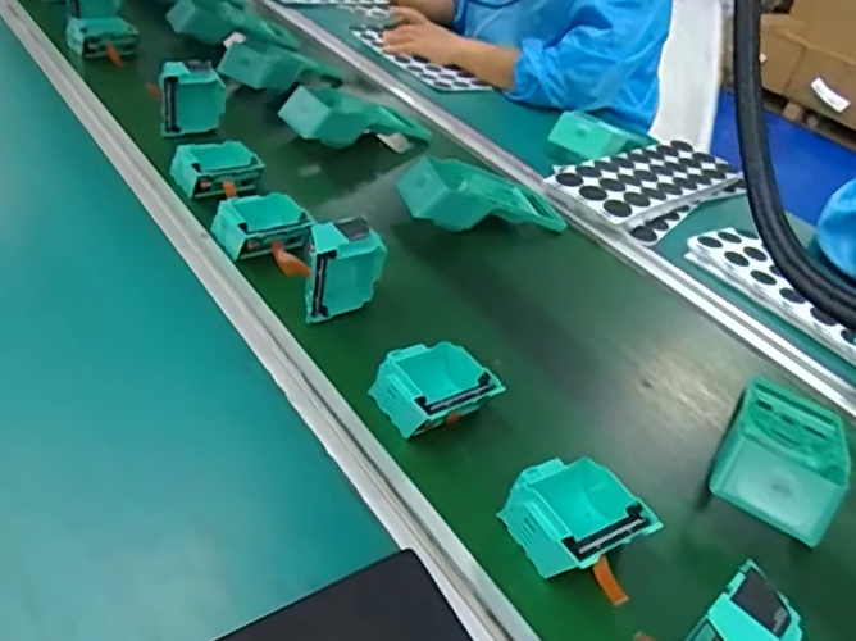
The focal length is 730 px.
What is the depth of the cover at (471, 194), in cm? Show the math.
Edge pixels: (400, 176), (563, 232)
Real size ≈ 19.5 cm
Apparent size = √((563 − 400)² + (232 − 176)²) = 172 px
Depth = focal length × real size / apparent size = 730 × 19.5 / 172 = 82.8 cm
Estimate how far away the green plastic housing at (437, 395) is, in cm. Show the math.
Edge pixels: (381, 411), (486, 367)
Real size ≈ 8.7 cm
Apparent size = √((486 − 381)² + (411 − 367)²) = 114 px
Depth = focal length × real size / apparent size = 730 × 8.7 / 114 = 55.7 cm
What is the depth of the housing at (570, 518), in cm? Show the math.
Edge pixels: (514, 541), (623, 484)
Real size ≈ 8.2 cm
Apparent size = √((623 − 514)² + (541 − 484)²) = 123 px
Depth = focal length × real size / apparent size = 730 × 8.2 / 123 = 48.7 cm
